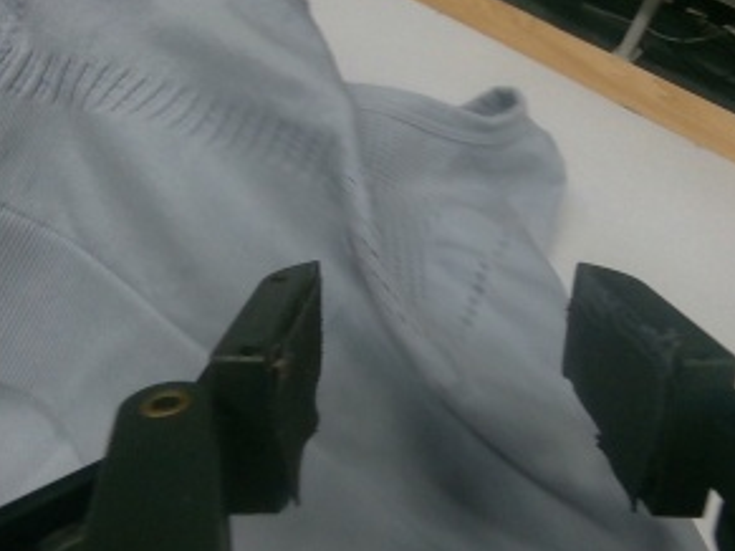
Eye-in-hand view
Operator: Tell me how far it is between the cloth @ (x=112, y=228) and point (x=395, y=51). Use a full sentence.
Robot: A string stretched from the cloth @ (x=112, y=228) to point (x=395, y=51) would measure 24.4 centimetres.
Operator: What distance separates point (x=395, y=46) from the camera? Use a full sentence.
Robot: From the viewpoint of this photo, point (x=395, y=46) is 36.3 centimetres away.
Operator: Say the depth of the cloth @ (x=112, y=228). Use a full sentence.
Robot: The distance from the camera to the cloth @ (x=112, y=228) comes out to 17.9 centimetres.
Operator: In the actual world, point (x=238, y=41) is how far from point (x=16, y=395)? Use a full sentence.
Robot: The 3D distance between point (x=238, y=41) and point (x=16, y=395) comes to 13.9 centimetres.
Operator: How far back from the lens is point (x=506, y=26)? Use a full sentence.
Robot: The image puts point (x=506, y=26) at a depth of 43.6 centimetres.
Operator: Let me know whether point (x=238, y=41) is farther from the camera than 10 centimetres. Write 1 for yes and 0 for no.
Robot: 1
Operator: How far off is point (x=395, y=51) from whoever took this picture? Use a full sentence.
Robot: Measured from the camera, point (x=395, y=51) is 35.9 centimetres away.
